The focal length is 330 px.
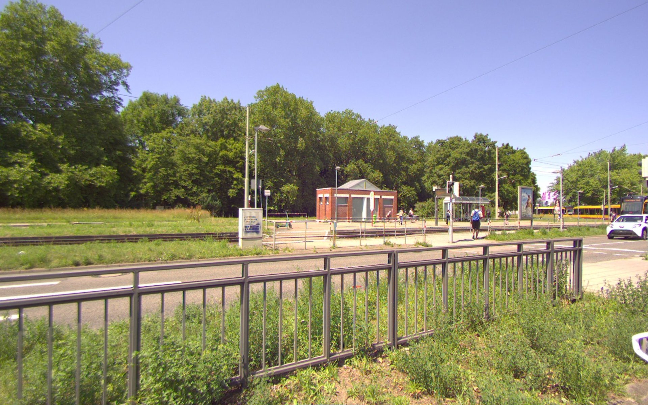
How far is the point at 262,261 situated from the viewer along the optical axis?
399 inches

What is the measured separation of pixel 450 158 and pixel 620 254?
52.0m

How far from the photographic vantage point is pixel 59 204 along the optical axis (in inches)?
1385

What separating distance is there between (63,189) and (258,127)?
31773mm

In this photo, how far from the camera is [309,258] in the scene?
10.7 m

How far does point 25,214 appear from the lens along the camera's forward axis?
88.3 ft

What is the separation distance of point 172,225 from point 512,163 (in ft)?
216

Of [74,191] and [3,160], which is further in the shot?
[74,191]

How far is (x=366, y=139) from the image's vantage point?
6916 cm

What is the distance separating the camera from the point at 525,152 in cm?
7532

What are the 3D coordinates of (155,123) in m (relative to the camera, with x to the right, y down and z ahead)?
(-31.47, -14.50, 61.11)

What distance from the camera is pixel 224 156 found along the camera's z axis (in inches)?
2034

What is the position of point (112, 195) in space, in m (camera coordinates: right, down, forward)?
(-26.61, -1.11, 41.40)

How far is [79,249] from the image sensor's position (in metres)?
9.25

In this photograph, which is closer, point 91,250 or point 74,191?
point 91,250

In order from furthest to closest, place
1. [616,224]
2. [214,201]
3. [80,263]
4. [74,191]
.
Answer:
[214,201] > [74,191] > [616,224] > [80,263]

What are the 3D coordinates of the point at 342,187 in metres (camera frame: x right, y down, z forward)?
(1.62, -1.69, 33.30)

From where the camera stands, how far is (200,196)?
46762 millimetres

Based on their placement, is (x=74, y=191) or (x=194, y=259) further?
(x=74, y=191)

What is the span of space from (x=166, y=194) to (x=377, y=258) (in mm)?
53605

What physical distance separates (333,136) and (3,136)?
1897 inches

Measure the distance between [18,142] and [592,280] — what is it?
155ft

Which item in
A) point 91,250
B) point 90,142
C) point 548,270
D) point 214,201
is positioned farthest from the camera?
point 214,201
